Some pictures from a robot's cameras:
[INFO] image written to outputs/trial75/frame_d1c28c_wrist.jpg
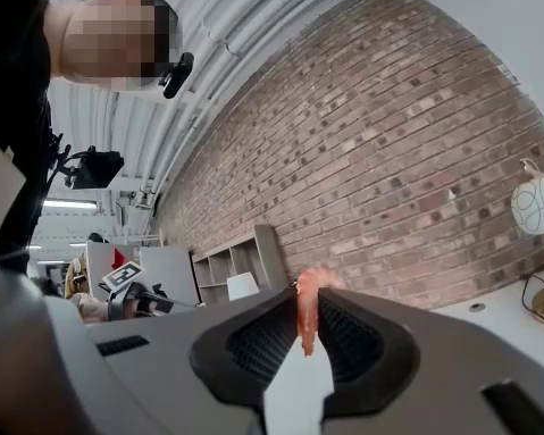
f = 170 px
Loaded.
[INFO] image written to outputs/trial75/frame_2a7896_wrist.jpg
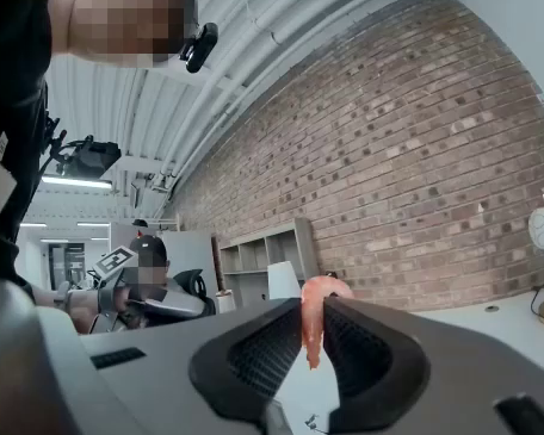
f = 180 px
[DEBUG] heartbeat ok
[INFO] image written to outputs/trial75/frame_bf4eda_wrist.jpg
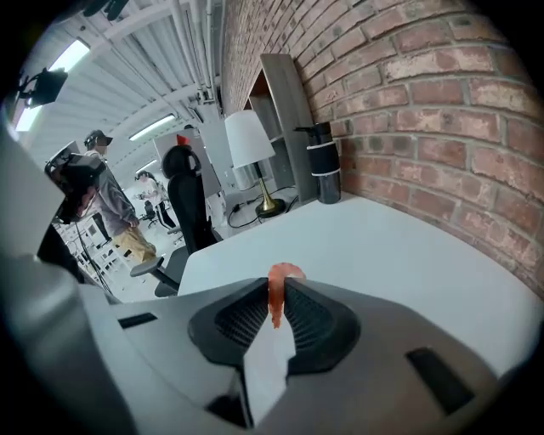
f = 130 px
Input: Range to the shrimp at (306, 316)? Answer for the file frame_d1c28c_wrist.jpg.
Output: Around 0.10 m.
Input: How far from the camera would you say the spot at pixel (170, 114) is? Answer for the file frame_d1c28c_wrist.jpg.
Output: About 1.34 m from the camera.
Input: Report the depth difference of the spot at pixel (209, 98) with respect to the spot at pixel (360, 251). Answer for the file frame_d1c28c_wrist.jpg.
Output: The spot at pixel (209, 98) is farther by 0.80 m.
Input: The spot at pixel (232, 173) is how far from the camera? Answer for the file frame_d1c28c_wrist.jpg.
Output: It's roughly 1.30 m from the lens.
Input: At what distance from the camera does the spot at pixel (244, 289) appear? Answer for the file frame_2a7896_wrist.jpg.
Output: Looks like 1.57 m.
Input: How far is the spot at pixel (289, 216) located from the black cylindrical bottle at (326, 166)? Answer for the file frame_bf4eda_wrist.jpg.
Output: It comes to 0.19 m.
